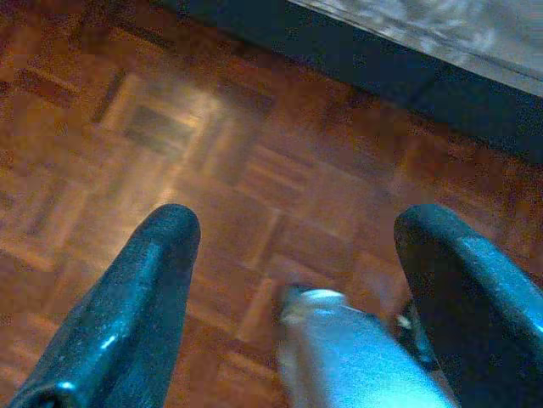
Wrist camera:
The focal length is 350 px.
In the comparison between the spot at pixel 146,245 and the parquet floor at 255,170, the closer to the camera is the spot at pixel 146,245.
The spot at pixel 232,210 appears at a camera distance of 68.3 cm.
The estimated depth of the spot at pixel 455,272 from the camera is 7.3 cm.
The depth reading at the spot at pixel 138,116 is 70.5 cm.
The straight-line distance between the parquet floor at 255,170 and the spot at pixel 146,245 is 62.5 cm.
